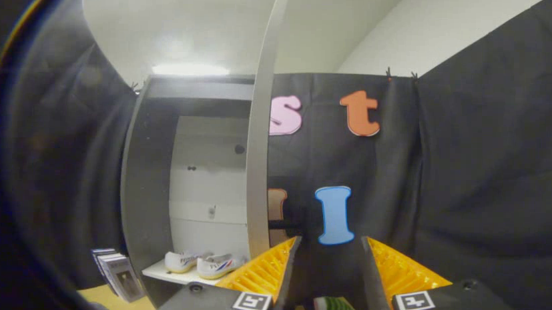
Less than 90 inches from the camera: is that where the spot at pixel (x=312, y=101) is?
Yes

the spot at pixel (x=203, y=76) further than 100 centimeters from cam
No

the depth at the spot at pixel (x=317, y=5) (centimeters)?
~124.5 centimeters

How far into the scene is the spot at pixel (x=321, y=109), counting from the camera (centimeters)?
~99.2 centimeters

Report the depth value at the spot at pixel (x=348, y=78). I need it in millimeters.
~1001 millimeters

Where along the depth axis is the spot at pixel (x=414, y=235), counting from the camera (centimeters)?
~70.9 centimeters

